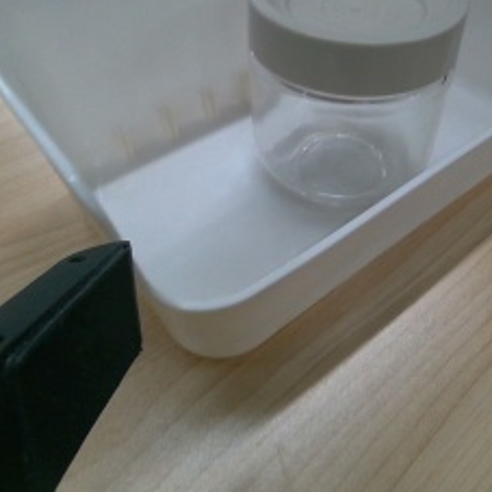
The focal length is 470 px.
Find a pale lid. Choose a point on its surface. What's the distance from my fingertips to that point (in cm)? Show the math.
Where the fingertips would meet: at (350, 263), depth ≈ 11.4 cm
Pale lid: at (356, 31), depth ≈ 15.2 cm
Ahead = object depth − fingertip depth = 15.2 − 11.4 = 3.8 cm
Right of the fingertips ≈ 0.5 cm
Down from the fingertips ≈ -7.2 cm
Total distance = √(ahead² + right² + down²) = √(3.8² + 0.5² + (-7.2)²) = 8.2 cm
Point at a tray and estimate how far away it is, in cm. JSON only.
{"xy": [107, 53], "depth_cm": 20.2}
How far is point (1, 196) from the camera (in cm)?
22.8
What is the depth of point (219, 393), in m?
0.167
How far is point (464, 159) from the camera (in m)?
0.177
